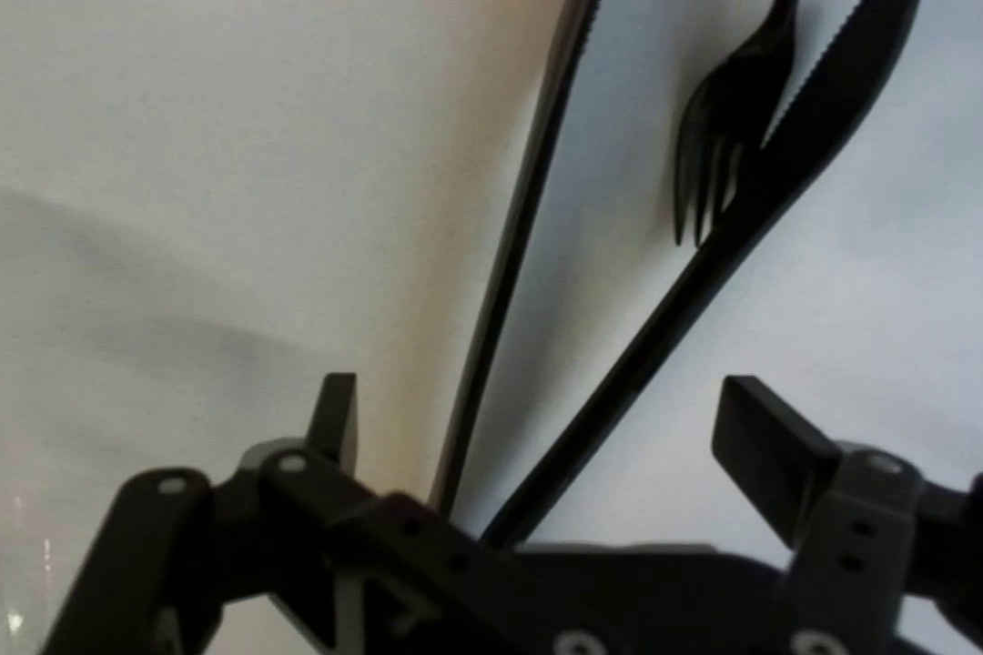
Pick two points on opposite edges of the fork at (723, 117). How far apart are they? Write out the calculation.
True size ≈ 2.4 cm
Opposite edges: (686, 103), (766, 133)
Size in the image = √((766 - 686)² + (133 - 103)²) = 85 px
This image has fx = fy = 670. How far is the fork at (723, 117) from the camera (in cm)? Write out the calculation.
Distance = focal length × true size / size in the image = 670 × 2.4 / 85 = 18.9 cm
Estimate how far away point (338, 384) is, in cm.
14.9
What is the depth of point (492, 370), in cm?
19.5
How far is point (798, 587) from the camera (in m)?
0.078
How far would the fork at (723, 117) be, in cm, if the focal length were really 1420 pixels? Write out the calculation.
Distance = focal length × true size / size in the image = 1420 × 2.4 / 85 = 40.1 cm
